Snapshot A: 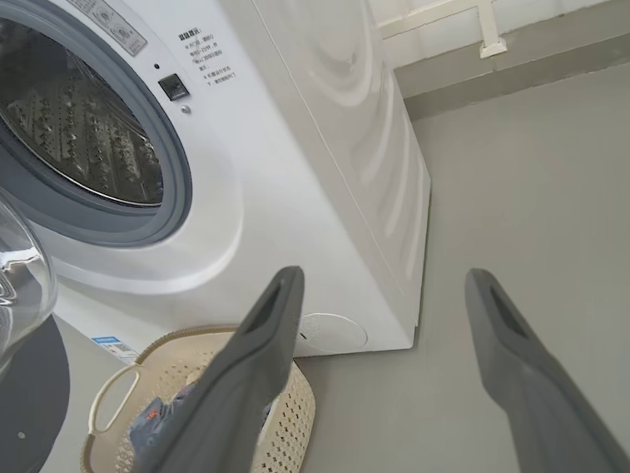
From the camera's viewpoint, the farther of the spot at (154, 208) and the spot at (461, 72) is the spot at (461, 72).
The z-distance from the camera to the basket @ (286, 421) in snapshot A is 529 mm.
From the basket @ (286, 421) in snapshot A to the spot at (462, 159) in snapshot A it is 630 mm.
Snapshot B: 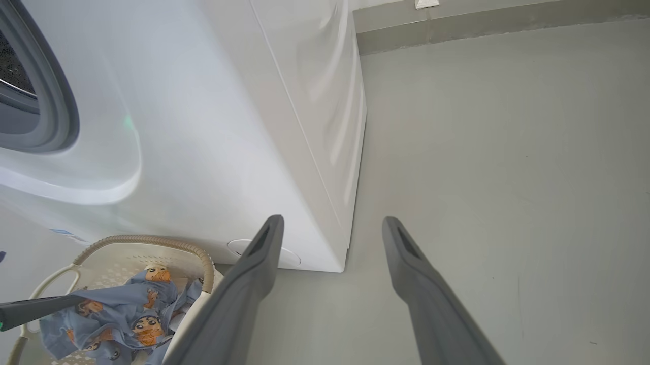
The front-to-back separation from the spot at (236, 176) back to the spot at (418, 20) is 500 mm.
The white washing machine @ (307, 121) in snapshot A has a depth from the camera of 398 mm.
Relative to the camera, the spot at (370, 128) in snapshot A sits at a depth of 547 mm.
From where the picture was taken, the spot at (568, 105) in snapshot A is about 829 mm away.
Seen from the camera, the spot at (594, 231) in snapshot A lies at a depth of 574 mm.
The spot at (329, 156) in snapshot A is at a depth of 430 mm.
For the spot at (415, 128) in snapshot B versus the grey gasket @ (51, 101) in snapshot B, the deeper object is the spot at (415, 128) in snapshot B.
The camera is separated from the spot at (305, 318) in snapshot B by 356 mm.
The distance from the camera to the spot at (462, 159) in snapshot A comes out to 866 mm.
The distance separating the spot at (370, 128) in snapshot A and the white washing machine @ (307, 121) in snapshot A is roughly 174 mm.
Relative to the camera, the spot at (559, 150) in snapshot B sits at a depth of 414 mm.
